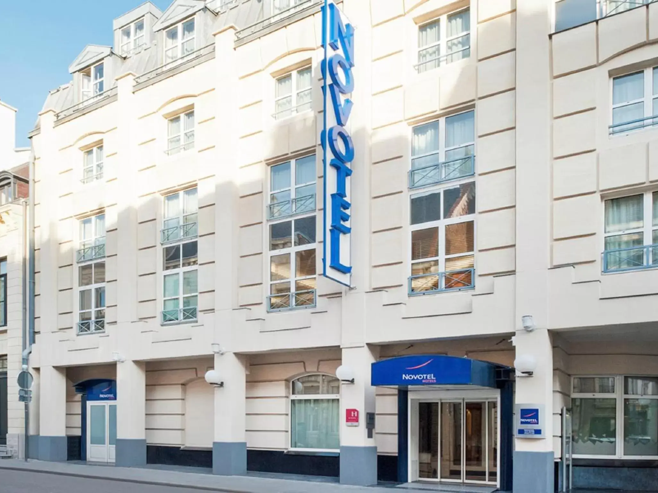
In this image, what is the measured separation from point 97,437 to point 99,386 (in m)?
1.74

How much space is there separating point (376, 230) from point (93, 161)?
12068 mm

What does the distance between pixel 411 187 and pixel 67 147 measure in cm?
1377

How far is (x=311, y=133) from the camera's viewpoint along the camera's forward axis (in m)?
18.9

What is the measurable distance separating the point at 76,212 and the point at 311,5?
1101cm

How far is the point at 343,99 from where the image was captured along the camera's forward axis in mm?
17815

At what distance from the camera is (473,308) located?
1559 centimetres

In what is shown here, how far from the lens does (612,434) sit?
53.1 feet

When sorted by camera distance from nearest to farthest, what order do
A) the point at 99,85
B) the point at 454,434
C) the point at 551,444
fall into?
the point at 551,444, the point at 454,434, the point at 99,85

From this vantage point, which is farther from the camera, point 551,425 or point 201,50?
point 201,50

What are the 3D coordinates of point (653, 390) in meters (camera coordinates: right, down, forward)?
(6.89, 3.06, 16.15)

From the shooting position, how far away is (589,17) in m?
15.1

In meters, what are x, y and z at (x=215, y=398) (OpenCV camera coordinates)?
(-3.00, 4.03, 20.01)

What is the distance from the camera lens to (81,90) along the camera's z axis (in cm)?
2607

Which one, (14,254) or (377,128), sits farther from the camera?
(14,254)

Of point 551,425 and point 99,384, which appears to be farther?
point 99,384

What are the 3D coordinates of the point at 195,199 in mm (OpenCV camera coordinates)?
(-3795, -1351, 21571)

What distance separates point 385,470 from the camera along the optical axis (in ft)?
58.2

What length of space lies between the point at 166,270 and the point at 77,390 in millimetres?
5833

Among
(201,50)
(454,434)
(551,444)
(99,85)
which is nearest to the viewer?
(551,444)

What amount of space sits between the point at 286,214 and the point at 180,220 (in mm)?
4048

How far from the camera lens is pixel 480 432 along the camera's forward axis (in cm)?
1683

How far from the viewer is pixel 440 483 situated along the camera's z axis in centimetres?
1702
